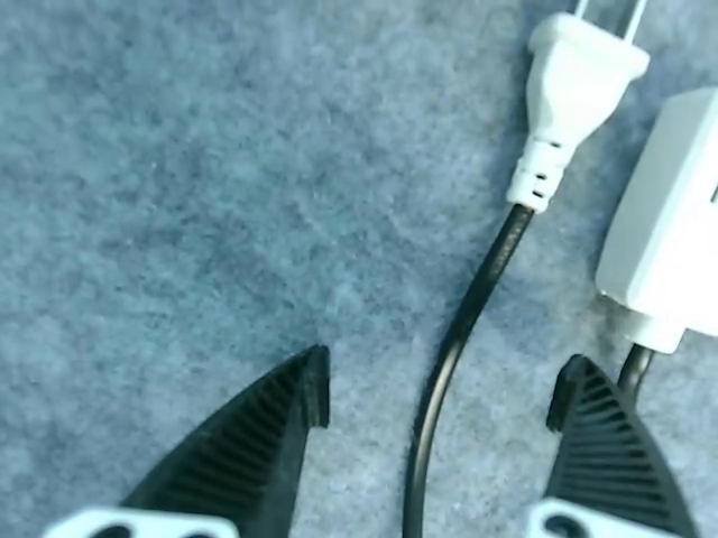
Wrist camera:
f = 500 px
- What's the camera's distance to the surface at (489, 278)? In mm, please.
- 118 millimeters.
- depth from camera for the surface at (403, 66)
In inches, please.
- It's 4.4 inches away.
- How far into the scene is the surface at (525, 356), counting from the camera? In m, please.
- Looks like 0.125 meters.
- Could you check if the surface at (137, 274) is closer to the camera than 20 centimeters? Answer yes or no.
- yes
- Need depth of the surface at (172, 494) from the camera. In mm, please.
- 80 millimeters from the camera.
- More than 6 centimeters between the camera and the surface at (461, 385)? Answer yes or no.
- yes
